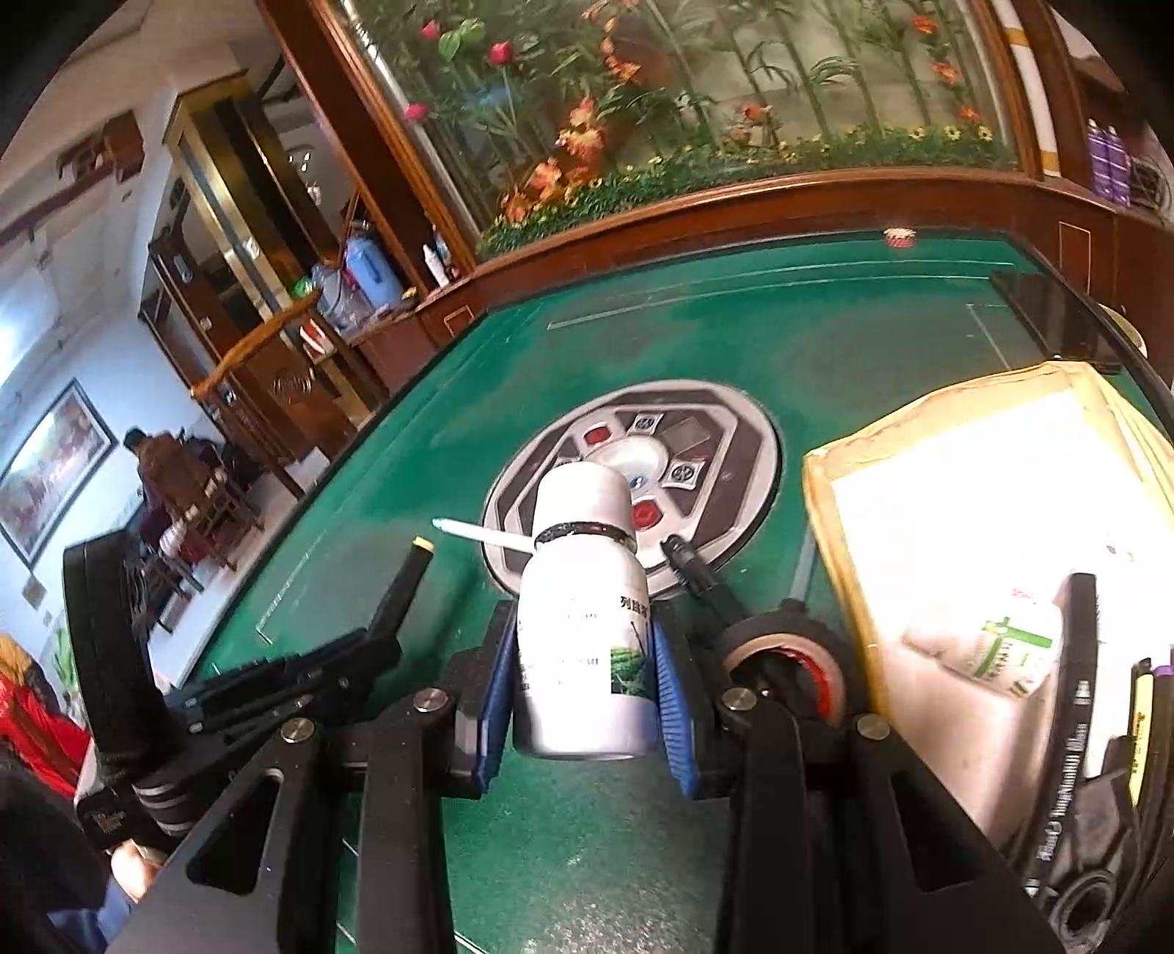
Reading the objects left to right like words in a sentence, does the black tape roll come after or before the white bottle @ <584, 624>?
Answer: After.
If the robot exchanged the positions of the white bottle @ <584, 624> and the black tape roll, would the black tape roll appear on the right or left of the white bottle @ <584, 624>?
Answer: Left.
